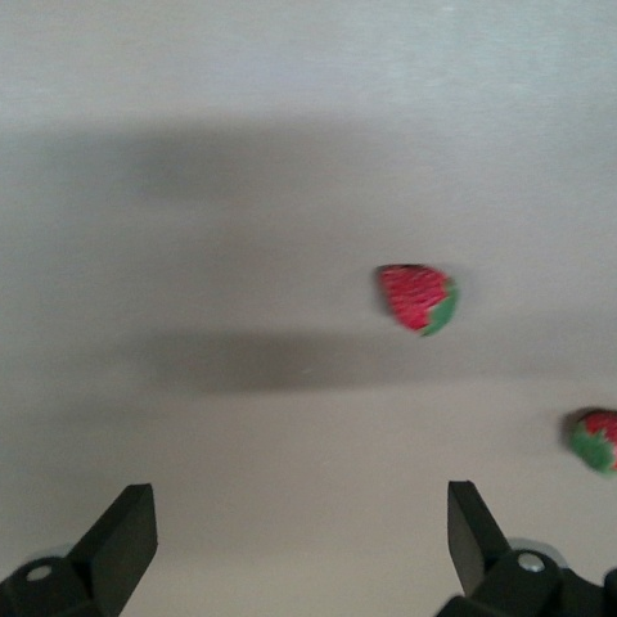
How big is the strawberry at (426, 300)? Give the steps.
Actual size: about 3.3 cm
Edges: (387, 300), (456, 300)
Apparent size = 456 - 387 = 69 px
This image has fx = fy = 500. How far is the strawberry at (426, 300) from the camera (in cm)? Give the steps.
Distance = focal length * actual size / apparent size = 500 * 3.3 / 69 = 23.9 cm
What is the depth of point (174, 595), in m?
0.322
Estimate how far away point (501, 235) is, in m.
0.236
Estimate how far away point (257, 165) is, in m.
0.225
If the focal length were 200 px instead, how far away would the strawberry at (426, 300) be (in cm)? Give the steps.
Distance = focal length * actual size / apparent size = 200 * 3.3 / 69 = 9.6 cm
